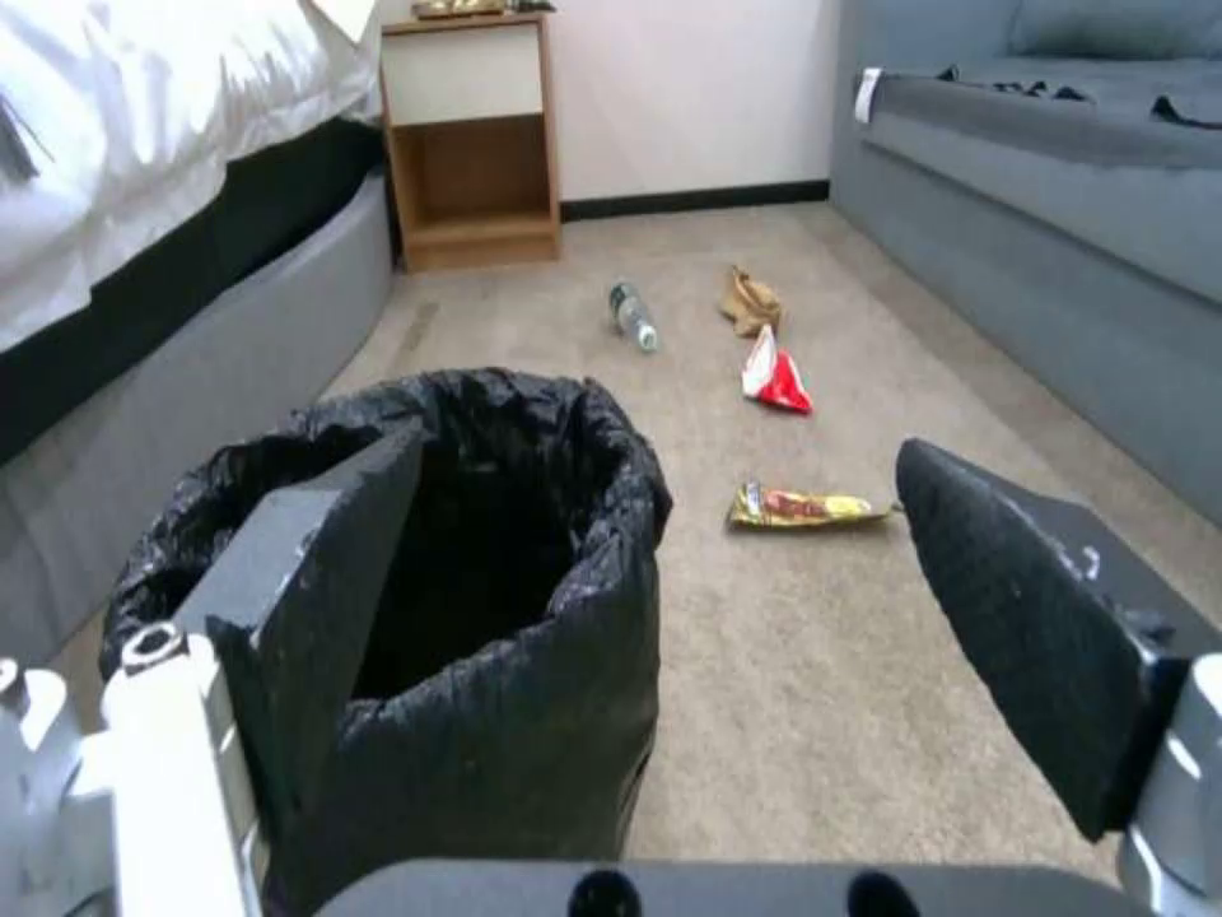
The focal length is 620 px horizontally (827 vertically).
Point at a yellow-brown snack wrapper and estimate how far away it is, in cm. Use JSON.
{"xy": [801, 506], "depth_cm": 77.6}
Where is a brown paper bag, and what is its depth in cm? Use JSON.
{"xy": [750, 301], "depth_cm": 120.0}
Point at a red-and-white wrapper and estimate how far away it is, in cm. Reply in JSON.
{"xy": [774, 377], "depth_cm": 101.2}
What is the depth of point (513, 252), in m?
1.621
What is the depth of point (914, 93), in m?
1.284
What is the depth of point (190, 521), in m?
0.323
